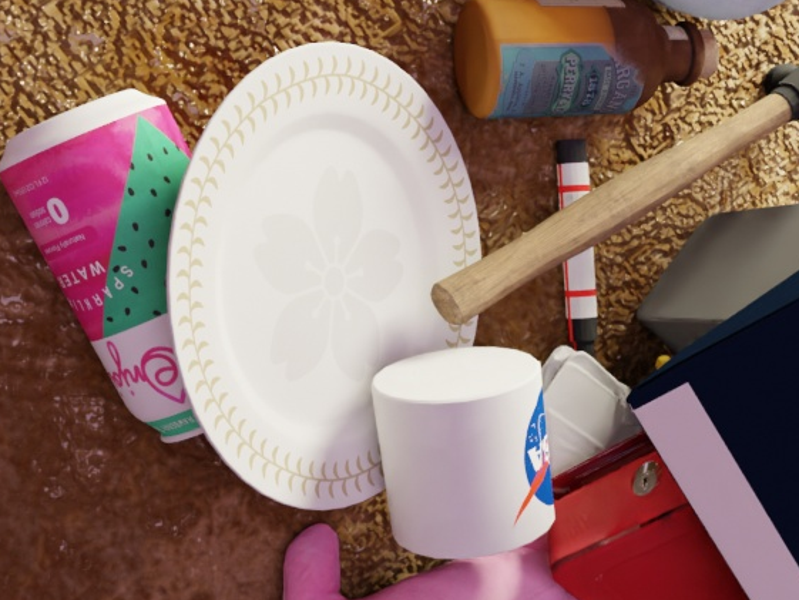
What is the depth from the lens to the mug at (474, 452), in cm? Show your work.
Edges: (462, 347), (462, 559)
Real size across the view ≈ 11.9 cm
Size in the image = 559 - 347 = 212 px
Focal length ≈ 1310 px
Distance = focal length × real size / size in the image = 1310 × 11.9 / 212 = 73.5 cm
